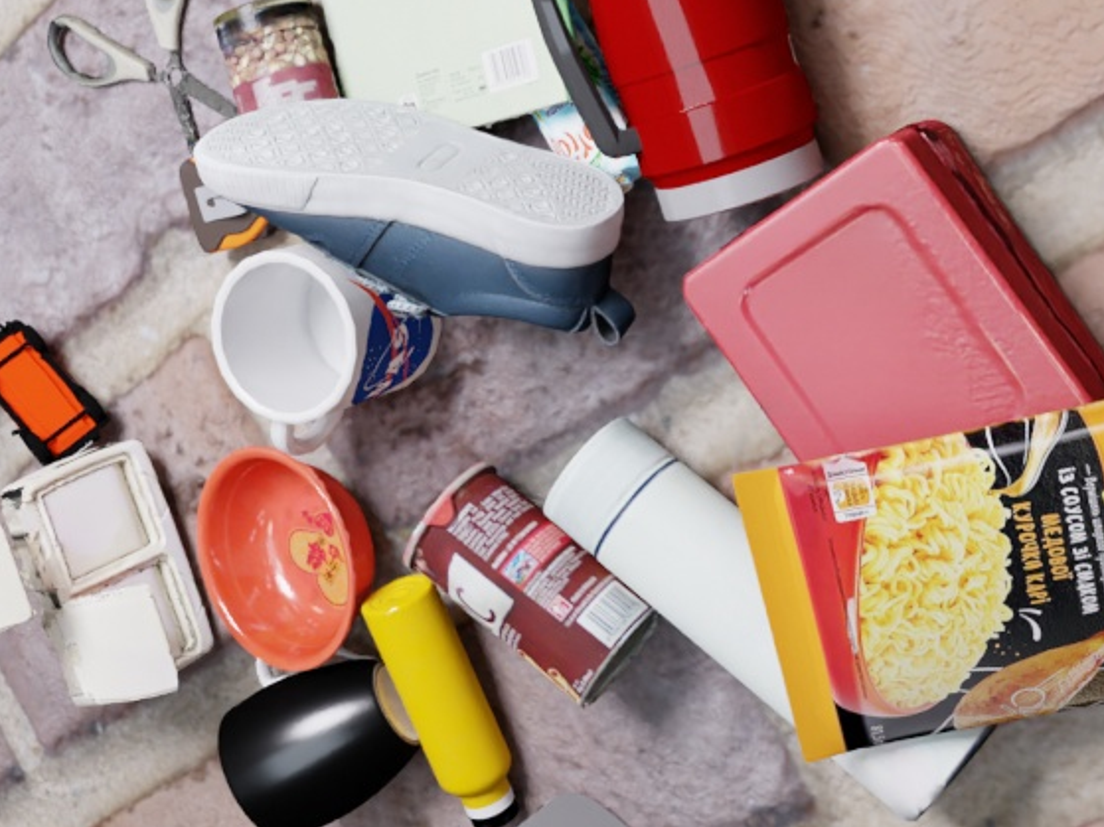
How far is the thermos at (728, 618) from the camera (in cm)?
88.2
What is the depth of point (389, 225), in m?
0.868
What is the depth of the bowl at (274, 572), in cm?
103.6
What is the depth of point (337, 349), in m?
0.938
